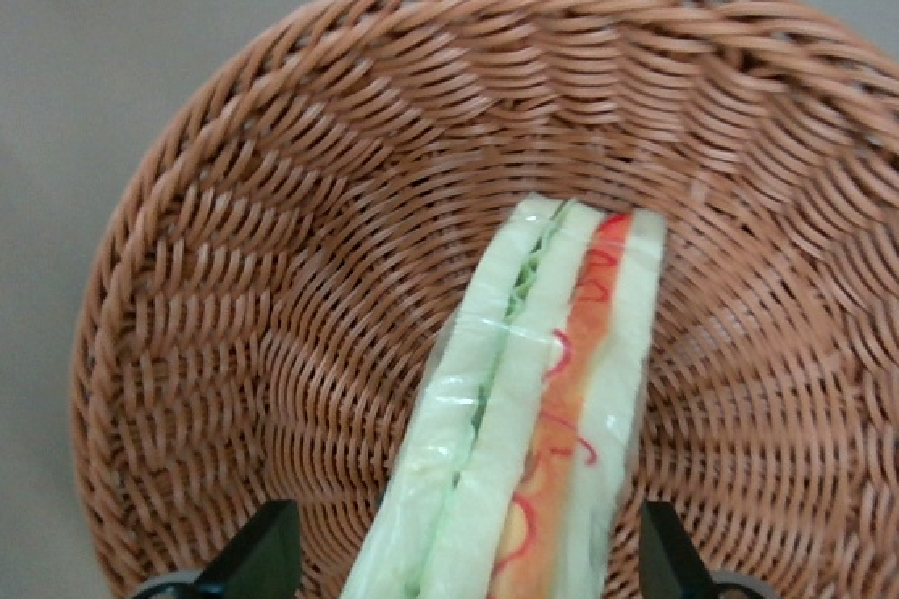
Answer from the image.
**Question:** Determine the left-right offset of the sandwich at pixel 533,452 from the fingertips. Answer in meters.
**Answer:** right by 0.015 m

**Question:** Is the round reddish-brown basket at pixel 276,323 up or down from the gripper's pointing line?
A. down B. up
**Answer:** B

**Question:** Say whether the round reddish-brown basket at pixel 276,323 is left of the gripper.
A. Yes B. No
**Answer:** A

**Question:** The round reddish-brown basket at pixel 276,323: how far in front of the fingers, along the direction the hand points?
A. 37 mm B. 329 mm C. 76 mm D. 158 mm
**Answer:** C

